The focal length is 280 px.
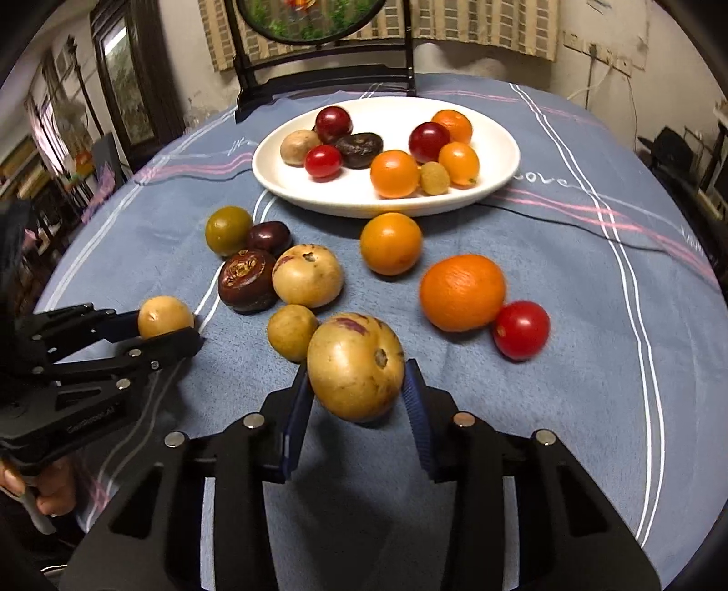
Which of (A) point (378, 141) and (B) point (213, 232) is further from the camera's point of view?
(A) point (378, 141)

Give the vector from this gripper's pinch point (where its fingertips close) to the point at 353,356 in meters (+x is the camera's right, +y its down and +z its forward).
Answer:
(-0.004, -0.015, -0.032)

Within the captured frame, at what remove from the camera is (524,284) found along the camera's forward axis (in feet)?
0.507

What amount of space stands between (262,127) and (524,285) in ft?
1.397

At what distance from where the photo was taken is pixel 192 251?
21.1 cm

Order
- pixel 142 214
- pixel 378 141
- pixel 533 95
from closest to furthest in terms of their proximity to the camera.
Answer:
1. pixel 378 141
2. pixel 142 214
3. pixel 533 95

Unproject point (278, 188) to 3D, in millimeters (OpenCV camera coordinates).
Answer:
(-60, -78, 186)

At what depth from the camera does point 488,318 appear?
0.121 meters

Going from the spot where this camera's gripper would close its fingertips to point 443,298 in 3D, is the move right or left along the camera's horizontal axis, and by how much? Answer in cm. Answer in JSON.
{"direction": "right", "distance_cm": 3.7}

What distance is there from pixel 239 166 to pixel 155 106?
1449 millimetres

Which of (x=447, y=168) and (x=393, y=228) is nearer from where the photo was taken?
(x=393, y=228)

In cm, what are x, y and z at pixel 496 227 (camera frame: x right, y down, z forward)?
(9.9, -5.1, 18.3)

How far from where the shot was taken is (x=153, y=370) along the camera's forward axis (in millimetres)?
115

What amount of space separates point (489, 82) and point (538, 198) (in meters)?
0.462

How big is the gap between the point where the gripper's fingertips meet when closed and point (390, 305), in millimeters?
46

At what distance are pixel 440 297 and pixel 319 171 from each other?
164mm

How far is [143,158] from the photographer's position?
1.210 m

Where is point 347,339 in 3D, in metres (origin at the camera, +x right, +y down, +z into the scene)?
(-0.005, 0.016, 0.100)

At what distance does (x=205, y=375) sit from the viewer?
14.4cm

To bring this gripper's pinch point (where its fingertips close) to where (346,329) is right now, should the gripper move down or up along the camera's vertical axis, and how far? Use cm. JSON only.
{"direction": "up", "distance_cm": 2.4}

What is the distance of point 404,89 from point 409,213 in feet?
1.494

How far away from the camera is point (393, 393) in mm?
104

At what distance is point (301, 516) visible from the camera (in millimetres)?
95

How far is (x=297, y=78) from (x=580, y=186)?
1.745ft

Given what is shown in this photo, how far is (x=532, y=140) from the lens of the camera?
0.860 ft

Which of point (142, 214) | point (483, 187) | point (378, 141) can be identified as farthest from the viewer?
point (142, 214)

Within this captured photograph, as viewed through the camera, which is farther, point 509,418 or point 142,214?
point 142,214
